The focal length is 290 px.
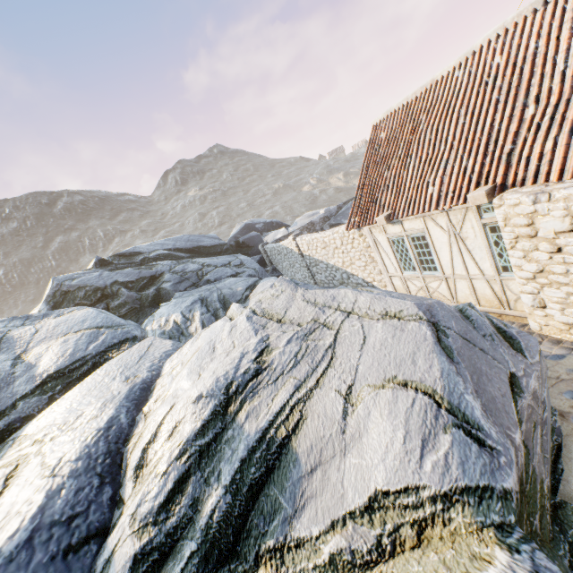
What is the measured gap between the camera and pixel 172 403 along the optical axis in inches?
158

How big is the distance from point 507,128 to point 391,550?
292 inches

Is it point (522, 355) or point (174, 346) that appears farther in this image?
point (174, 346)

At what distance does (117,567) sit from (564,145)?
327 inches

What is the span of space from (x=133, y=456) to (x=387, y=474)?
10.5ft

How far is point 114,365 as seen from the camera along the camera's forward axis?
655 cm

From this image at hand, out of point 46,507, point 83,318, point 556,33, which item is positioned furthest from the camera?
point 83,318

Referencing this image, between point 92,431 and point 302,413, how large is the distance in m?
3.42

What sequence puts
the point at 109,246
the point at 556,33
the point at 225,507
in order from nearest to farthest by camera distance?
the point at 225,507 → the point at 556,33 → the point at 109,246

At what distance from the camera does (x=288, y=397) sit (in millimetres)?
3291

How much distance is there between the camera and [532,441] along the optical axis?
256cm

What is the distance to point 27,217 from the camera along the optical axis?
7825 centimetres

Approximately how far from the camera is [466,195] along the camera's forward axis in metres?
6.34

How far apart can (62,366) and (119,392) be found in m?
3.29

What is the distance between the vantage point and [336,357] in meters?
3.48

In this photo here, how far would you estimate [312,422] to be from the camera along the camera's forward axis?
3.00 m

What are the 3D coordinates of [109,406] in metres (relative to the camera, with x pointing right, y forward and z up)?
(-3.03, 4.91, -2.05)

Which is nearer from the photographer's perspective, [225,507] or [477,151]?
[225,507]

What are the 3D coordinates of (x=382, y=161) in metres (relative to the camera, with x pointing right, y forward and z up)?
(3.27, 9.73, 4.24)

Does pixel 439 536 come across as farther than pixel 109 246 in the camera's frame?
No

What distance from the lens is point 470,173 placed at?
637cm

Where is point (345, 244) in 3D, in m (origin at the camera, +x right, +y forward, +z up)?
(2.46, 12.00, 1.74)

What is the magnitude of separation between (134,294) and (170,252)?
499cm
